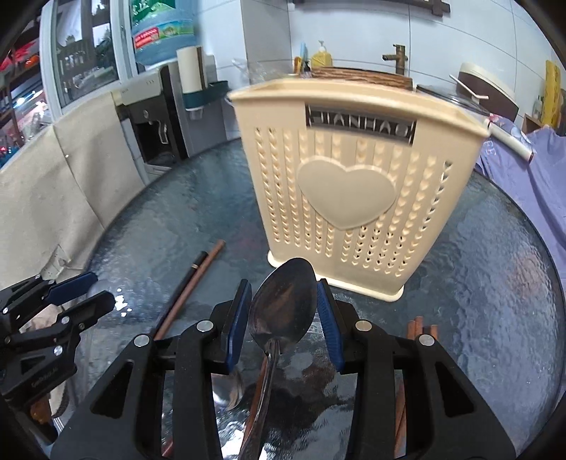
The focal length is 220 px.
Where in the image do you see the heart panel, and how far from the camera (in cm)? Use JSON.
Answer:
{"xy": [357, 198], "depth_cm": 11.7}

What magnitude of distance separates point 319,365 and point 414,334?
0.268ft

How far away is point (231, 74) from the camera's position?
691 mm

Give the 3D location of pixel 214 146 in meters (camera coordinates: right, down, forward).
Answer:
(-0.155, -0.188, 0.458)

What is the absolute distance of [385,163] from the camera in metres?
0.10

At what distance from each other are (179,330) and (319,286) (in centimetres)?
13.7

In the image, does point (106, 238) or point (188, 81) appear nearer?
point (106, 238)

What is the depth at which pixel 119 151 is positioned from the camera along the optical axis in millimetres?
731

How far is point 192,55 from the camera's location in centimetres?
48.5

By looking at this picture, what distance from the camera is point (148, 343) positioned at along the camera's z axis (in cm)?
6.1

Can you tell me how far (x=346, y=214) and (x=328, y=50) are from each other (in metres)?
1.09

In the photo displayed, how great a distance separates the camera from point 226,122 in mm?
874

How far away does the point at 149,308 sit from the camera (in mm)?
181

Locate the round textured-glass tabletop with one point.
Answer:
(495,283)

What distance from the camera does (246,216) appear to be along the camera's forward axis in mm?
269

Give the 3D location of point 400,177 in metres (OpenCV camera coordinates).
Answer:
(0.060, -0.026, 0.096)

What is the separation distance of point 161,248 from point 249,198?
0.14 m

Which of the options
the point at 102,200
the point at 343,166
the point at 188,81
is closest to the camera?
the point at 343,166

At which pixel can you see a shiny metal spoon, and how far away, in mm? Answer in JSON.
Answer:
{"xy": [283, 308], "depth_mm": 105}

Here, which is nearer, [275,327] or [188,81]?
[275,327]
